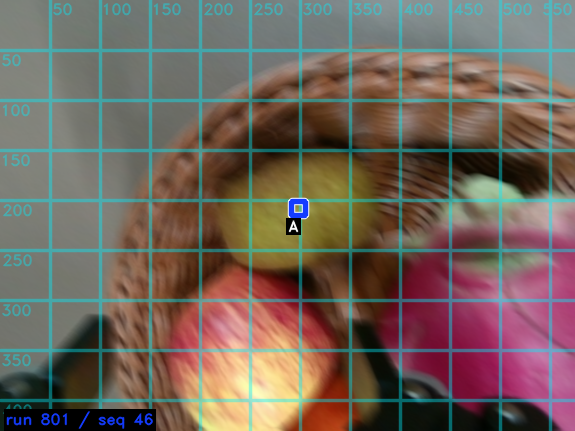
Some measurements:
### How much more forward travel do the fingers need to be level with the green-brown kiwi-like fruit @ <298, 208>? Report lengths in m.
0.011m.

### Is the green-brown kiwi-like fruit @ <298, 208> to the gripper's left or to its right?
Right.

